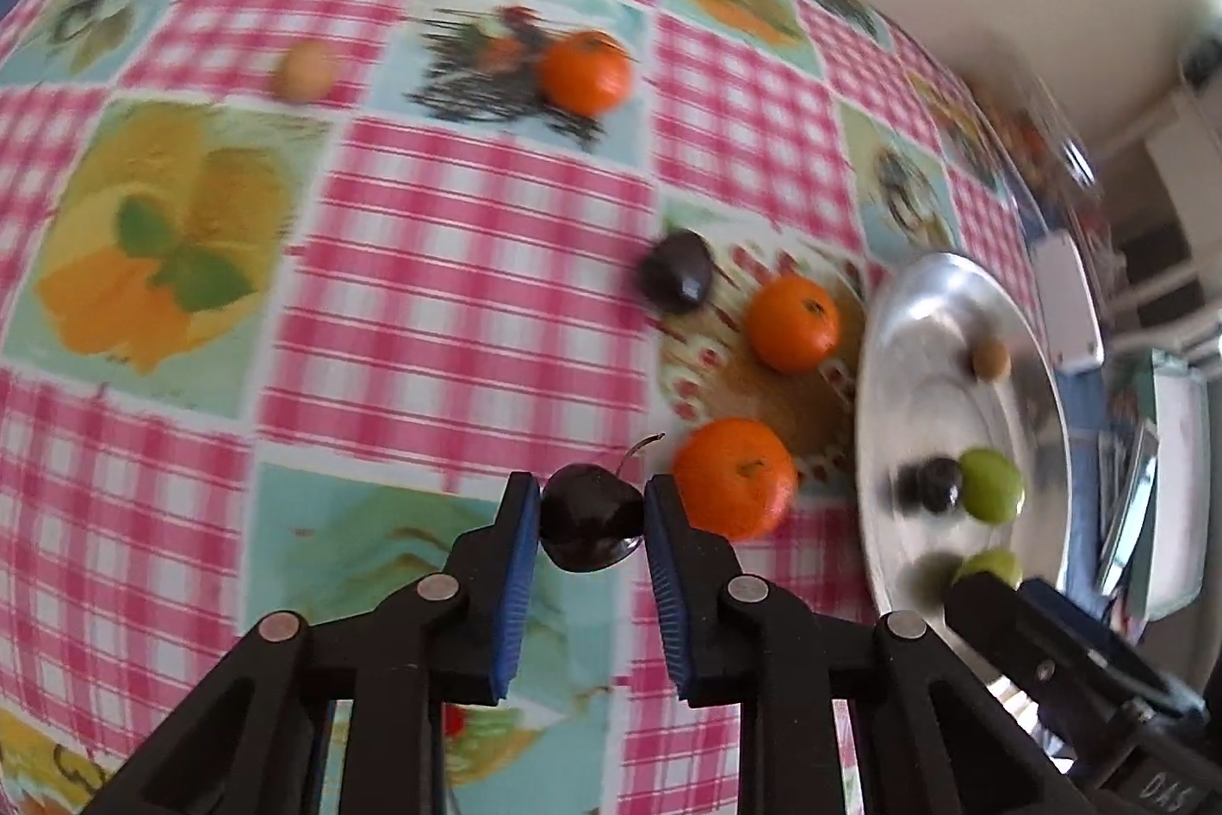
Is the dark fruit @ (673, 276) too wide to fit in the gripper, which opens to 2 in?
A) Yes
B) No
B) No
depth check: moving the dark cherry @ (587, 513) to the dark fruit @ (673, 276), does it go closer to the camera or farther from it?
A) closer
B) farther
B) farther
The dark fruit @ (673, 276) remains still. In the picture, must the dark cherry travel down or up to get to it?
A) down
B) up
B) up
